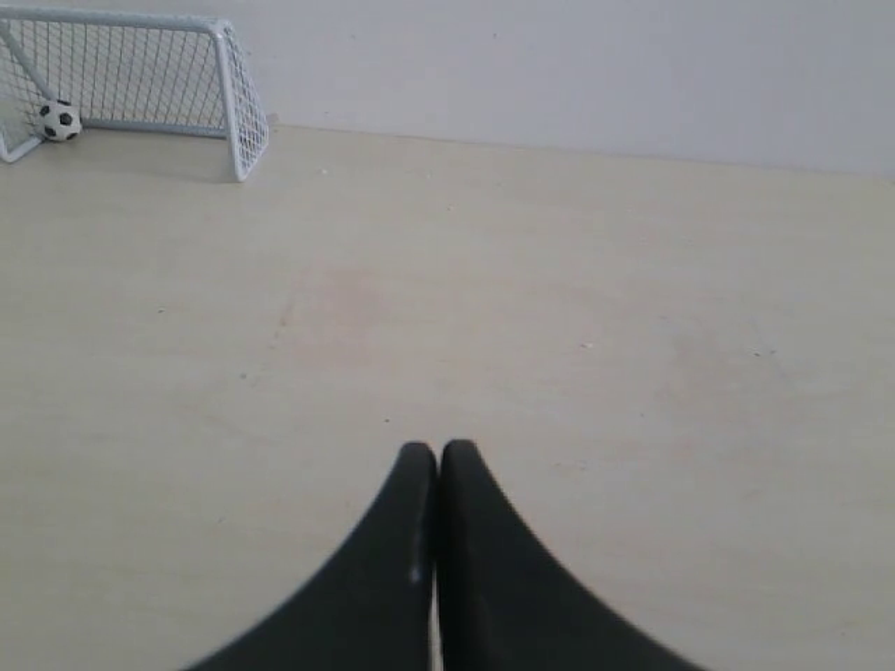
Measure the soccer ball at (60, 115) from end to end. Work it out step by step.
True span ≈ 3.6 cm
Edge pixels: (60, 101), (60, 141)
Span in the image = 141 - 101 = 40 px
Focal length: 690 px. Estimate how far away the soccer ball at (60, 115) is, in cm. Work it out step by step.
Depth = focal length · true span / span in the image = 690 · 3.6 / 40 = 62.1 cm
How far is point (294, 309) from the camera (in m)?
0.438
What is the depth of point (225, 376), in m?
0.385
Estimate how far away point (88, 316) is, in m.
0.425
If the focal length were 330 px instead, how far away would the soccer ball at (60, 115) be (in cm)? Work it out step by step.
Depth = focal length · true span / span in the image = 330 · 3.6 / 40 = 29.7 cm
